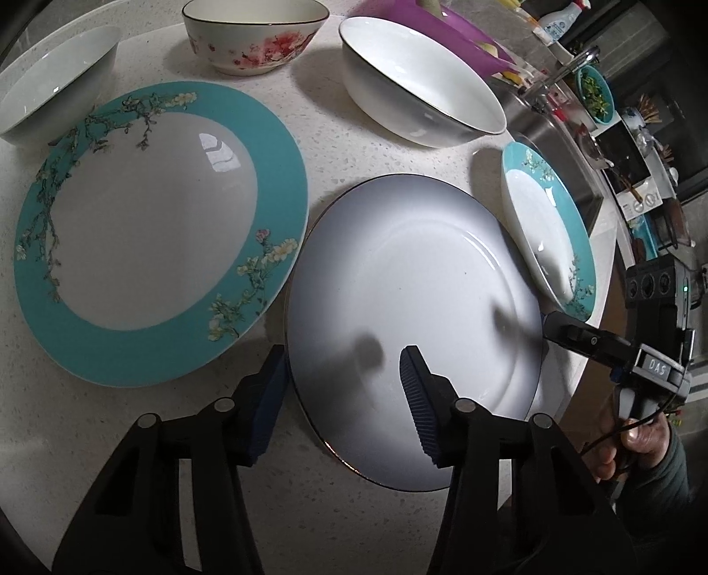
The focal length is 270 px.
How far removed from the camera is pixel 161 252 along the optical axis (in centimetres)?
11.6

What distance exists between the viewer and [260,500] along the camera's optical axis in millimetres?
101

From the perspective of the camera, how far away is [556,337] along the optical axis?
0.18 metres

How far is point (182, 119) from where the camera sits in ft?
0.43

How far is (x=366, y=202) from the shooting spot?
0.506 feet

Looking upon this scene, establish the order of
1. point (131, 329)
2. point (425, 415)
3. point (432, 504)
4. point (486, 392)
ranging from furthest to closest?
1. point (486, 392)
2. point (432, 504)
3. point (131, 329)
4. point (425, 415)

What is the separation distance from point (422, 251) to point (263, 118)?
0.13 m

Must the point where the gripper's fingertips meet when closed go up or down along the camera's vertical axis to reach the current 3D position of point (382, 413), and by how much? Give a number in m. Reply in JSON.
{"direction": "down", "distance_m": 0.032}

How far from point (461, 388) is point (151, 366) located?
0.17 meters

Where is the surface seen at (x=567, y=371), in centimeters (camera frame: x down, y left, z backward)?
(9.4, -24.8, -21.5)

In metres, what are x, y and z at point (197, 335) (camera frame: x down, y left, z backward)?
(0.021, 0.064, -0.106)

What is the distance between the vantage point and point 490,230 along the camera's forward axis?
7.49 inches

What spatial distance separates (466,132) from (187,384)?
0.733 feet

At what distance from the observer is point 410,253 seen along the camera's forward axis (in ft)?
0.54

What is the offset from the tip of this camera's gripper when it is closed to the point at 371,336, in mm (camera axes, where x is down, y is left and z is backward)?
(-9, -15, -12)

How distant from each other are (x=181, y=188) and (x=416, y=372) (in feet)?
0.49

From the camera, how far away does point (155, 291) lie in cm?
11.2

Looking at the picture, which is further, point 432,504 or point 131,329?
point 432,504

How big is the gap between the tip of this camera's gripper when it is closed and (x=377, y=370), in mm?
22

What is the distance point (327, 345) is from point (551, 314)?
0.638ft

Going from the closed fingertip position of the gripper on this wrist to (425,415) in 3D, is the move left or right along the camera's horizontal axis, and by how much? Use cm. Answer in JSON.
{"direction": "right", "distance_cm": 2.7}

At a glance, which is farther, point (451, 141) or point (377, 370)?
point (451, 141)

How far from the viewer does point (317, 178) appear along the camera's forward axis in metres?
0.16

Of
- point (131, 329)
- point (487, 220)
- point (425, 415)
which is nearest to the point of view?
point (425, 415)

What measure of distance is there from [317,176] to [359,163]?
34mm

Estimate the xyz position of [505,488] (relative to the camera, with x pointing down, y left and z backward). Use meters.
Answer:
(0.172, -0.138, -0.153)

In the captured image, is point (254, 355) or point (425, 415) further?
point (254, 355)
